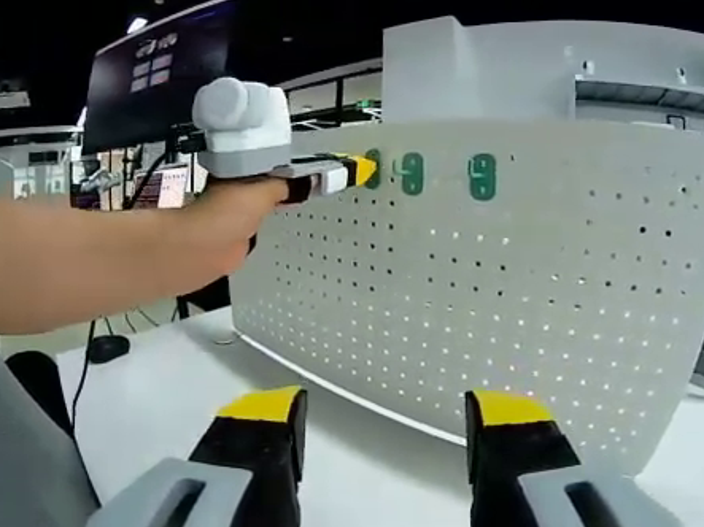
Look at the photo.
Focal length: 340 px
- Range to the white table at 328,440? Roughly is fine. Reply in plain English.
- In camera coordinates, the white table at 328,440 has a depth of 0.38 meters.
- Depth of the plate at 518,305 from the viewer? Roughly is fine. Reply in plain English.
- The z-distance from the camera to the plate at 518,305 is 0.29 meters.
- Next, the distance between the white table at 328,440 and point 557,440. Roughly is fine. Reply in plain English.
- The distance from the white table at 328,440 to point 557,440 is 0.37 meters.
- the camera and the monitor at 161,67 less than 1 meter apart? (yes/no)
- yes
